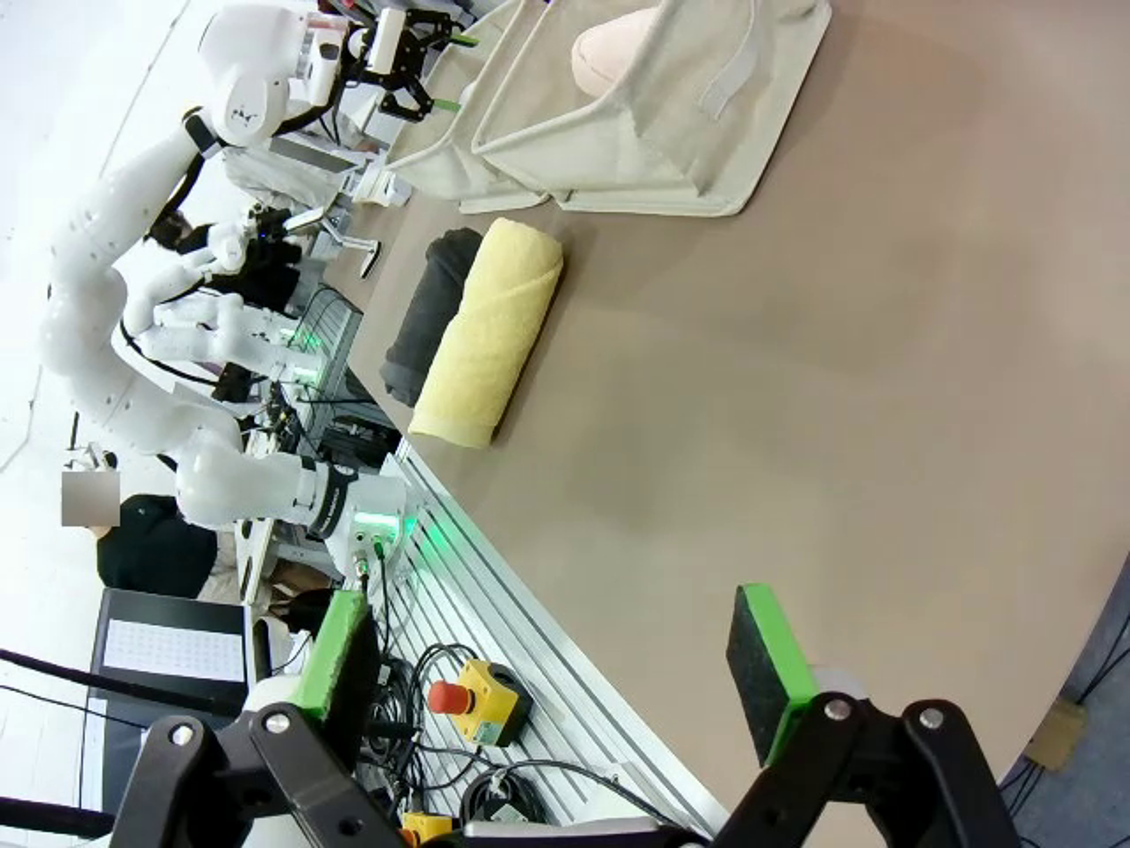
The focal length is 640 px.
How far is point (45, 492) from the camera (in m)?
3.338
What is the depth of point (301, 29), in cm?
58.0
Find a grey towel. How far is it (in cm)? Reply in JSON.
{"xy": [426, 310], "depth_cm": 69.2}
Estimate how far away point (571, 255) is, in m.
0.597
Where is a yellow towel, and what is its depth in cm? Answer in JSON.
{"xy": [486, 338], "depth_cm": 56.6}
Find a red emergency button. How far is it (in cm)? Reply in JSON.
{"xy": [468, 695], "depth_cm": 66.1}
